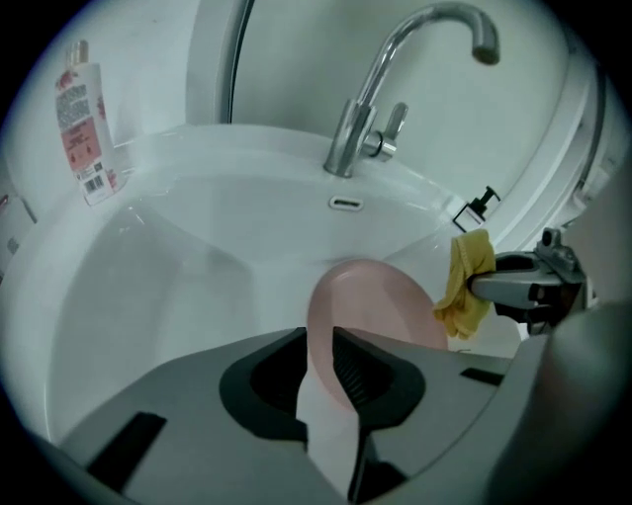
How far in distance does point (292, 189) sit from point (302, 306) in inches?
6.59

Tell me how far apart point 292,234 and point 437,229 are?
13.17 inches

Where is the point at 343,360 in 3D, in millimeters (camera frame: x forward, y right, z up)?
(85, 18, -71)

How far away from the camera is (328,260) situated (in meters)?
0.27

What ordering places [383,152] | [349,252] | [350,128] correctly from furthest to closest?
1. [349,252]
2. [383,152]
3. [350,128]

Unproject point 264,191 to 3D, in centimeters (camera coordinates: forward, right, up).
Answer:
(16.9, -6.2, 7.4)

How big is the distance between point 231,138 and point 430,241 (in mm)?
450

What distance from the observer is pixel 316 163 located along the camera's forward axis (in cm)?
21.9

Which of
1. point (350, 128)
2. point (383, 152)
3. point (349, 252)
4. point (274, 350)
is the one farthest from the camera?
point (349, 252)

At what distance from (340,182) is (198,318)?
0.27 metres

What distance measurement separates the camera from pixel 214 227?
0.583ft

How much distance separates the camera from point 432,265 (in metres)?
0.31

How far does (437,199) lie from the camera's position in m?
0.35

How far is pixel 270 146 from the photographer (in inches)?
7.81

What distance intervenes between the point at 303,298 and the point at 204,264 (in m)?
0.16

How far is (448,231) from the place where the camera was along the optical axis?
0.957ft

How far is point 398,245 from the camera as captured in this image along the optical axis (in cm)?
29.2

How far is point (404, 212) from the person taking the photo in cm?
24.2

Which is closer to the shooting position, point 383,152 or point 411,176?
point 383,152

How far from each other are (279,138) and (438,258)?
0.42 meters

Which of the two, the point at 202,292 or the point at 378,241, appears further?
the point at 378,241

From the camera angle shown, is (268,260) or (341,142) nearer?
(341,142)

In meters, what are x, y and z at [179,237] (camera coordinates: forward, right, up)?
(0.167, -0.191, 0.021)
